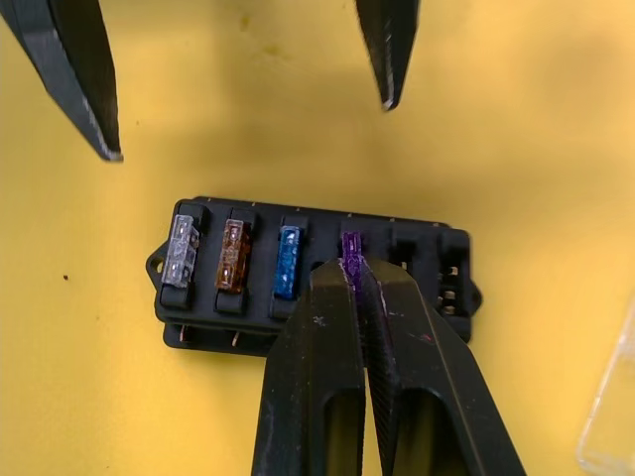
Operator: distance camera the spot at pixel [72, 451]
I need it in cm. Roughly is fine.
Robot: 12 cm
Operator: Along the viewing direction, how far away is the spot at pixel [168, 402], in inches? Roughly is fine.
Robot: 5 in
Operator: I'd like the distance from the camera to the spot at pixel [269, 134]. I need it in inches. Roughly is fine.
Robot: 6 in
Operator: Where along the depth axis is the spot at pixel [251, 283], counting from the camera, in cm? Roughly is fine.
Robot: 12 cm
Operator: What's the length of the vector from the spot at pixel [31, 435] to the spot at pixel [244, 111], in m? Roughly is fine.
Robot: 0.13 m
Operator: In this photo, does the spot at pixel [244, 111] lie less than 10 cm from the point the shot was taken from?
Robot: No
